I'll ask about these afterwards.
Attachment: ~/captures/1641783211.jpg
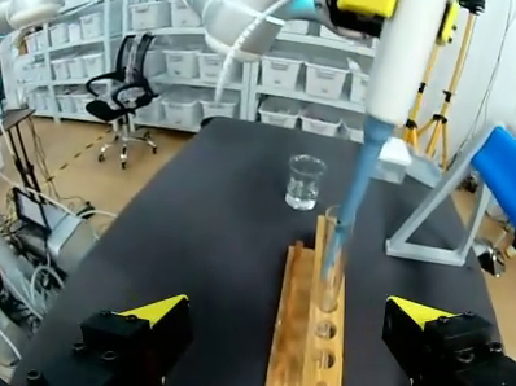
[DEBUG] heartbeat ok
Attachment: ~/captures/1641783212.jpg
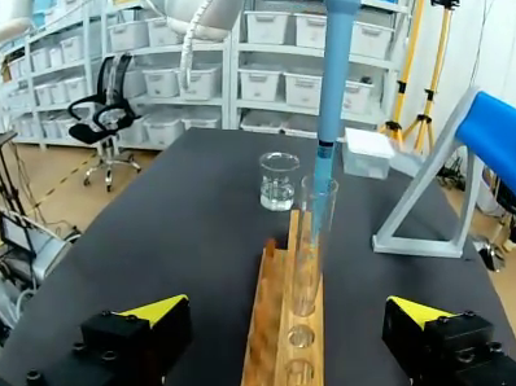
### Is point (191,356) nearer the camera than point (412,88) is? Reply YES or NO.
YES

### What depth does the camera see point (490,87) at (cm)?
171.0 centimeters

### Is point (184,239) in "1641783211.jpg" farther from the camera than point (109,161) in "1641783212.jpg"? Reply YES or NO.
NO

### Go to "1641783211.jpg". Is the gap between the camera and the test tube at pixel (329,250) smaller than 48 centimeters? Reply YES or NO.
YES

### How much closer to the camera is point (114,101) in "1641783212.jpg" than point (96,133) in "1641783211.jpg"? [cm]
62.3 centimeters

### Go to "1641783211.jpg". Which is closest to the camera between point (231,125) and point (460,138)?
Point (231,125)

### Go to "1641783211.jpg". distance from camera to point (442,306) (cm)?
32.5 centimeters

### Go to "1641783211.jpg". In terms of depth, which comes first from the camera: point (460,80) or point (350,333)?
Point (350,333)

